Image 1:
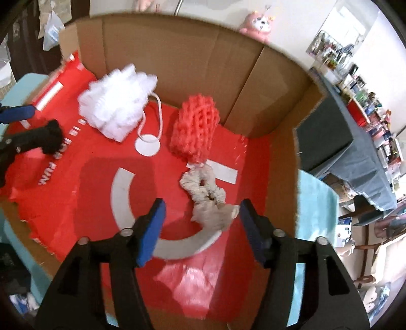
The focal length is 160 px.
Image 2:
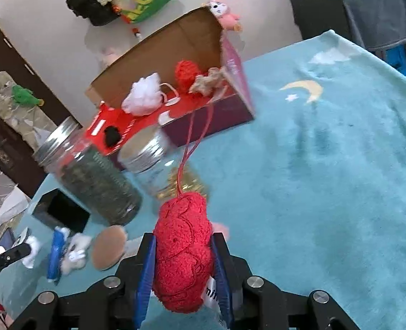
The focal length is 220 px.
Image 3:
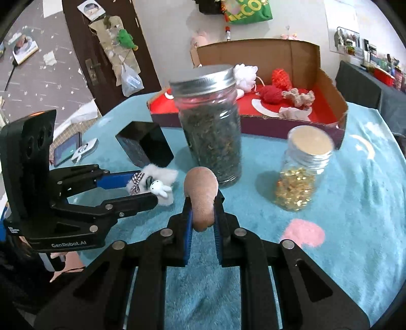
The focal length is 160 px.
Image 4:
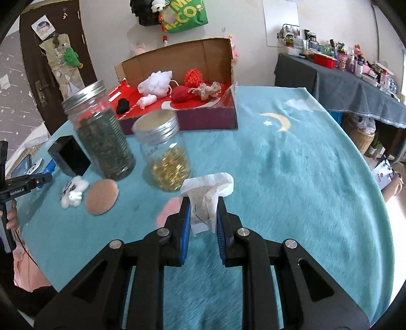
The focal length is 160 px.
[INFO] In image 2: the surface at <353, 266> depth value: 9.4cm
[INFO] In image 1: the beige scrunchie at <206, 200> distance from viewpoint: 14.8cm
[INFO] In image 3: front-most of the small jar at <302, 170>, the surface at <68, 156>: the small jar at <302, 170>
